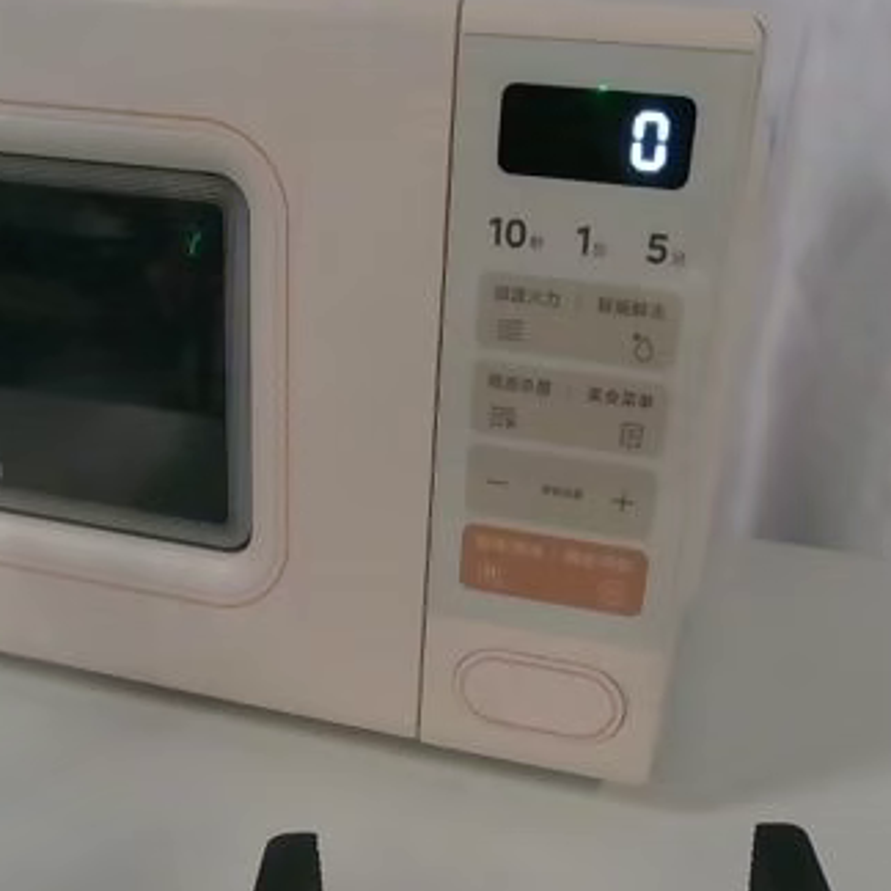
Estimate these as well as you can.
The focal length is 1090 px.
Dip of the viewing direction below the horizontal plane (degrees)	21
